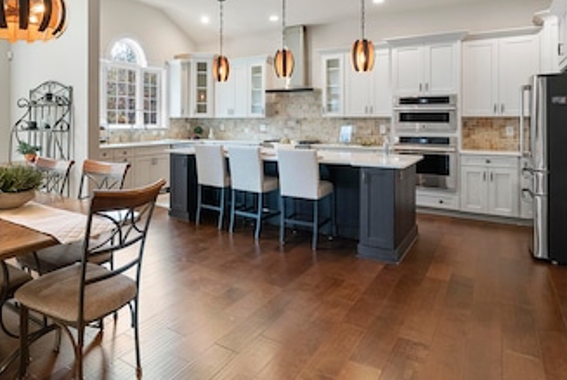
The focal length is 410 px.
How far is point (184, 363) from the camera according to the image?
229 cm

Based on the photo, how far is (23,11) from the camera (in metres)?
1.85

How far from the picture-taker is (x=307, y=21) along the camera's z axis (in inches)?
259

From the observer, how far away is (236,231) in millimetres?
4832

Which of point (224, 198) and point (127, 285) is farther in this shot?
point (224, 198)

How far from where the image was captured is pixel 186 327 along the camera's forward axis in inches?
104

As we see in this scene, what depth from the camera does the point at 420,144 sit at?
20.1 ft

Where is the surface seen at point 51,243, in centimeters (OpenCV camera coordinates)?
(-107, 25, 174)

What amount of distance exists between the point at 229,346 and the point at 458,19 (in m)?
5.59

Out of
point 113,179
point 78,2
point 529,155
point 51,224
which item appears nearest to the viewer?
point 51,224

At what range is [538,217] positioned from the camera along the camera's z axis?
14.8 ft

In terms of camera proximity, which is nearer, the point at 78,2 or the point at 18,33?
the point at 18,33

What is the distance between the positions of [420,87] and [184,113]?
146 inches

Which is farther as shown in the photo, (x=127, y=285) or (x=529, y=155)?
(x=529, y=155)

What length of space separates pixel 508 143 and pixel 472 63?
115 cm

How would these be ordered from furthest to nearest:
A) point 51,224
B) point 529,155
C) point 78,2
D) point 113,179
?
1. point 529,155
2. point 78,2
3. point 113,179
4. point 51,224

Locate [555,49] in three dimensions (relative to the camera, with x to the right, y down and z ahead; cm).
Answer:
(275, -156, 496)

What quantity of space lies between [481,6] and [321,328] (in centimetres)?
525

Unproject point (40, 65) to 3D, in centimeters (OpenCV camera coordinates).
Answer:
(-301, -153, 436)

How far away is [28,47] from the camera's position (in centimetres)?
438

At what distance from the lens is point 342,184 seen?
4702mm

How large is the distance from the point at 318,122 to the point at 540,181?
3.36 metres

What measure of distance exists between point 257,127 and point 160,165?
2.04 m
